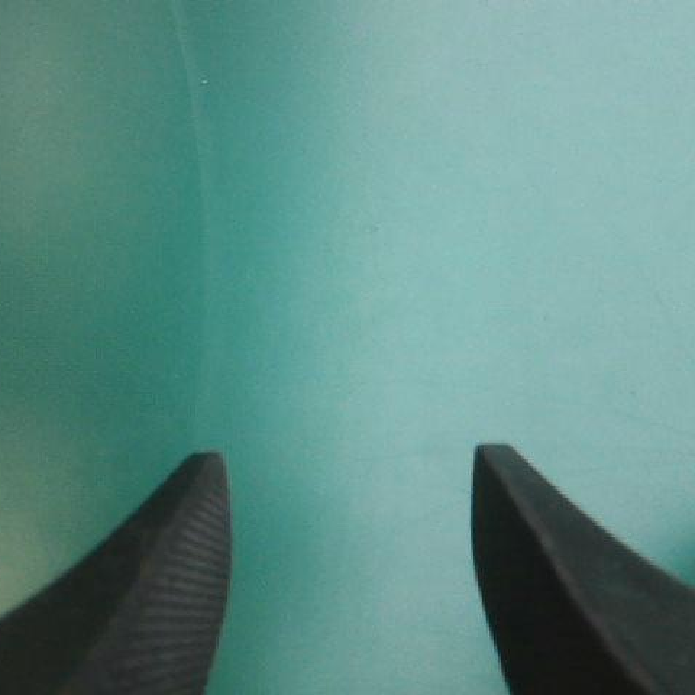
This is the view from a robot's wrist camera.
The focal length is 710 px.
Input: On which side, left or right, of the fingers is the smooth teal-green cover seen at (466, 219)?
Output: The answer is right.
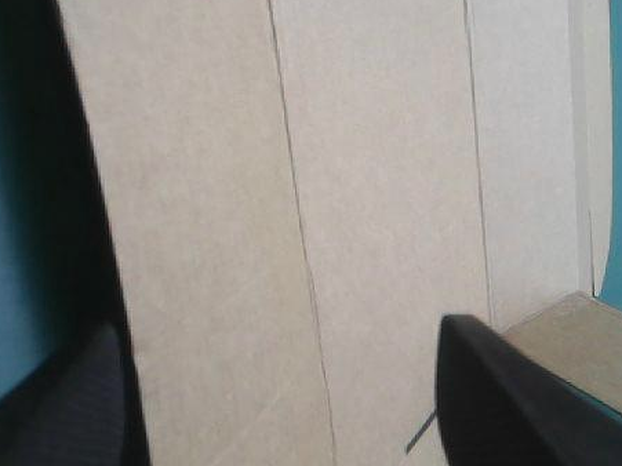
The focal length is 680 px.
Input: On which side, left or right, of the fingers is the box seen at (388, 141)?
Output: The answer is right.
